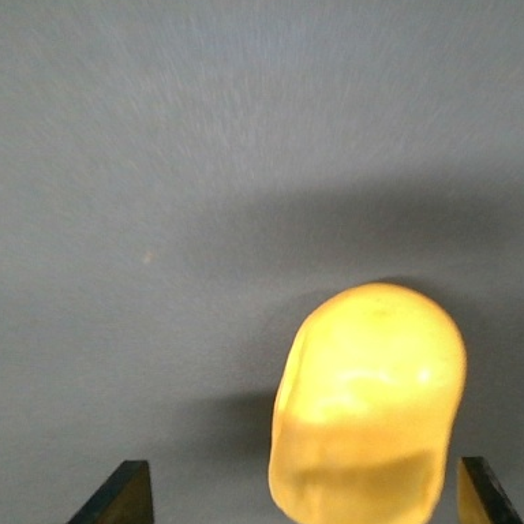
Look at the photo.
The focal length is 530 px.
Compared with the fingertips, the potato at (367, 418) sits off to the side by 0.7 in right.
